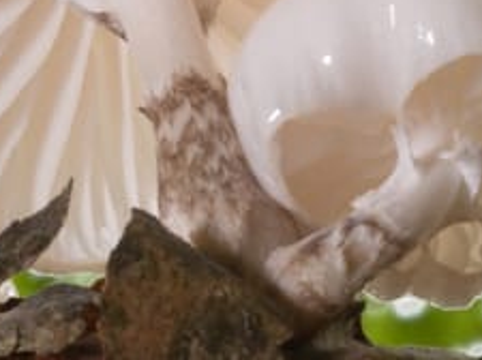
width of the mushroom stem near <378, 230>? I need it in centimetres.
about 0.5 centimetres
